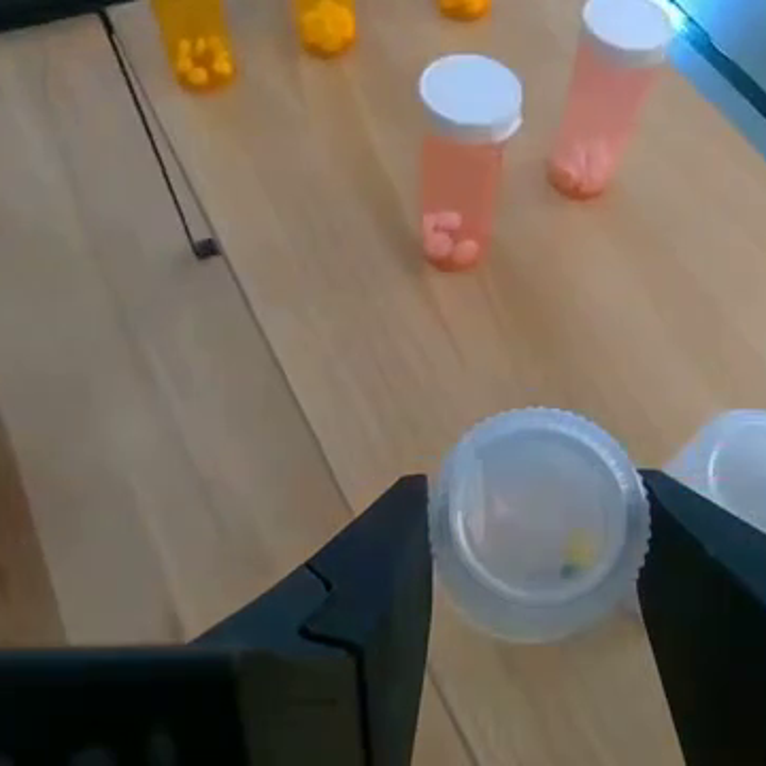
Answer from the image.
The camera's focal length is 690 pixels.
Operator: For this image, determine the depth of the pale bottle. A rough figure will do.
Robot: 4 inches
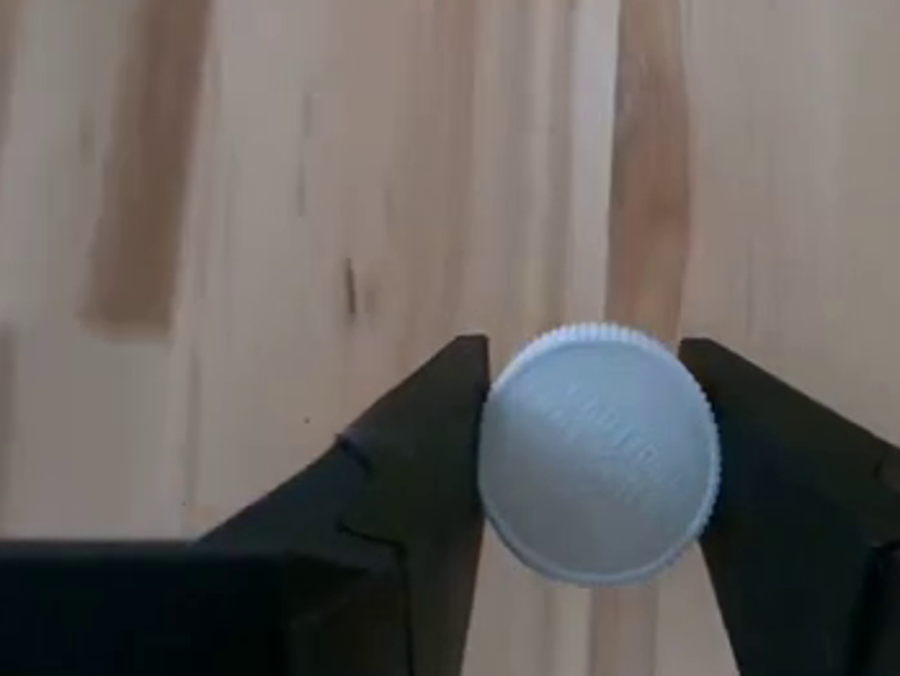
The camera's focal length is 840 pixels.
Operator: For this image, determine the depth of the round white cap at [594, 457]. A rough figure will do.
Robot: 3 inches
